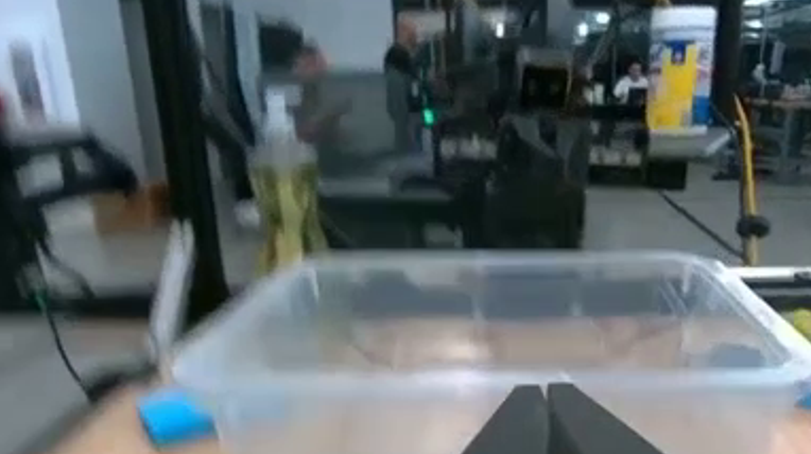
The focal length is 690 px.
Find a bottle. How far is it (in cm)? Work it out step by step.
Position in the image: (283, 162)
Opposite edges: (254, 183), (315, 178)
Size in pixels = √((315 − 254)² + (183 − 178)²) = 61 px
Actual size ≈ 5.2 cm
Depth = focal length × actual size / size in pixels = 690 × 5.2 / 61 = 58.8 cm
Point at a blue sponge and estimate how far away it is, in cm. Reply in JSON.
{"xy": [175, 418], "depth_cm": 52.0}
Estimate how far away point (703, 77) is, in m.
1.176
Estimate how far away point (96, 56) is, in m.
5.302
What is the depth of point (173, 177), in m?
0.738
